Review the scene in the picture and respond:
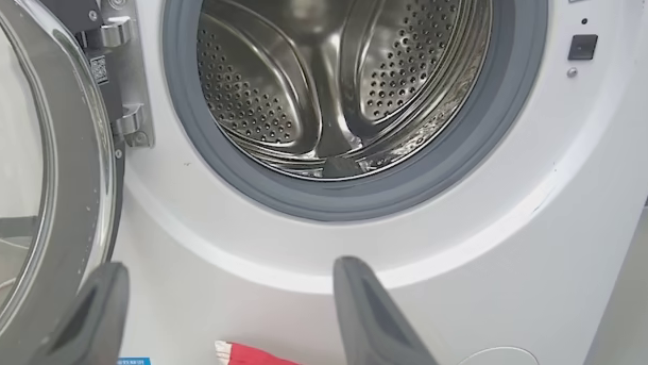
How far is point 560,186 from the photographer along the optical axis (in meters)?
0.55

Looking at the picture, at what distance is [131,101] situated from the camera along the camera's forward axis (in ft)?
1.58

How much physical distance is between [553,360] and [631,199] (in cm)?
22.1

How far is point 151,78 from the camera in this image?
18.91 inches

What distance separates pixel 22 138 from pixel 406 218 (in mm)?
379

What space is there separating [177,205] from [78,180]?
7.22 inches

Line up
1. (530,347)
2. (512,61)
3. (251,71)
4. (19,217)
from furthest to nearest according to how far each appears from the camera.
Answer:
(251,71), (530,347), (512,61), (19,217)

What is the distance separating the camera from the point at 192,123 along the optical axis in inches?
19.70

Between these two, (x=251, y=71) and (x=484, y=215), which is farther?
(x=251, y=71)

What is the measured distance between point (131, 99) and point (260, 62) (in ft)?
1.27

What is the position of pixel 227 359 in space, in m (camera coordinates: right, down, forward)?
(-0.103, 0.190, 0.539)

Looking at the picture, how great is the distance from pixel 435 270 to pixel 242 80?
0.45 meters

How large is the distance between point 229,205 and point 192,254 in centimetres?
6.5

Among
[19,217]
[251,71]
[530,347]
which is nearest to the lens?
[19,217]

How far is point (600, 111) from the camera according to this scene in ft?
1.75

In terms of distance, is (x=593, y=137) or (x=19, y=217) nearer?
(x=19, y=217)

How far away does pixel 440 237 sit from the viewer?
22.83 inches

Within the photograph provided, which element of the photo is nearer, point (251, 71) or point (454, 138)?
point (454, 138)

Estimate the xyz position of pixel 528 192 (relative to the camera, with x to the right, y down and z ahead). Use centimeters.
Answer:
(20.7, 1.2, 56.7)

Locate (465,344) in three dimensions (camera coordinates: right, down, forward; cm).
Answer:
(16.7, 19.3, 62.8)

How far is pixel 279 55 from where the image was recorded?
0.85 metres

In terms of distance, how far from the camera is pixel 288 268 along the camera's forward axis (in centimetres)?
57.3

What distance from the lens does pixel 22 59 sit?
0.31m
